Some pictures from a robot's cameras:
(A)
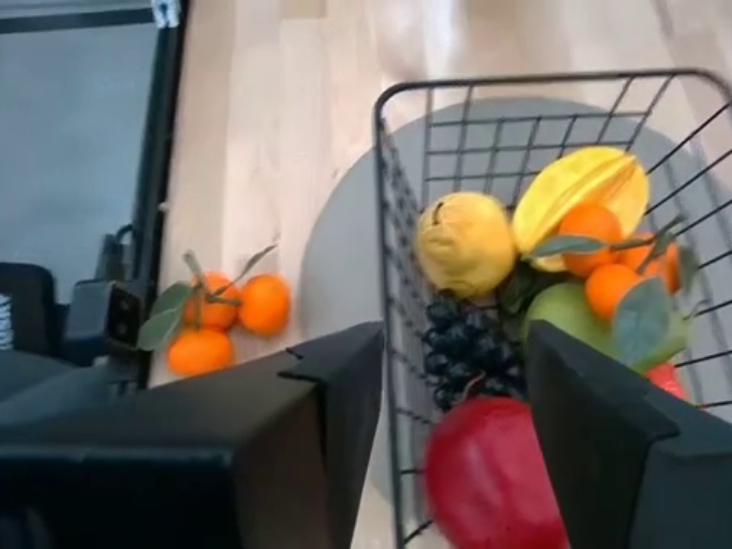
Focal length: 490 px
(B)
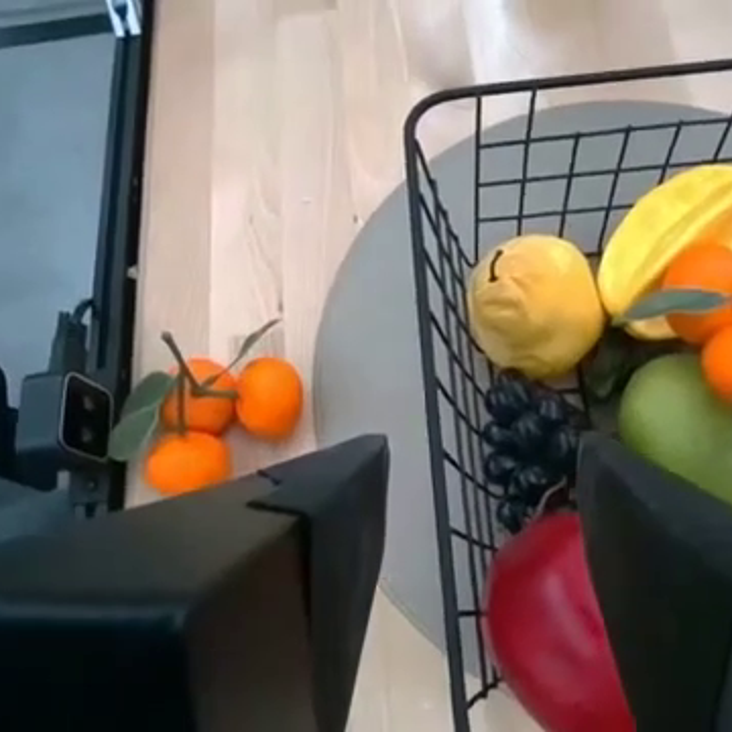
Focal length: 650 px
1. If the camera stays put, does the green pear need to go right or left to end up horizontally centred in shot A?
Left.
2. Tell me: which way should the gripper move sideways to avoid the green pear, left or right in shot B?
Left.
